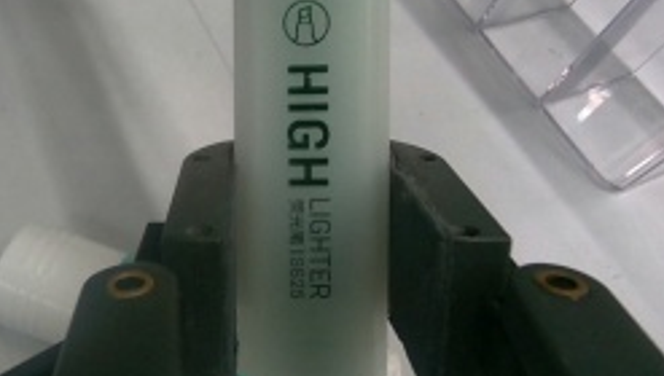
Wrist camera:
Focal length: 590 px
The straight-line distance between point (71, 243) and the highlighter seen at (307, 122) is 78 millimeters.
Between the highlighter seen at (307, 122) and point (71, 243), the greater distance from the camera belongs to point (71, 243).
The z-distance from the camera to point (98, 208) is 162 millimeters.
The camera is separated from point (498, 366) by 75 millimeters.
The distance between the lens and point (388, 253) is 88 millimeters.
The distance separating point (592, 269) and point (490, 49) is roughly 96 millimeters.
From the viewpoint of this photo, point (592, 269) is 203 millimeters away.
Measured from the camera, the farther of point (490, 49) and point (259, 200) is point (490, 49).
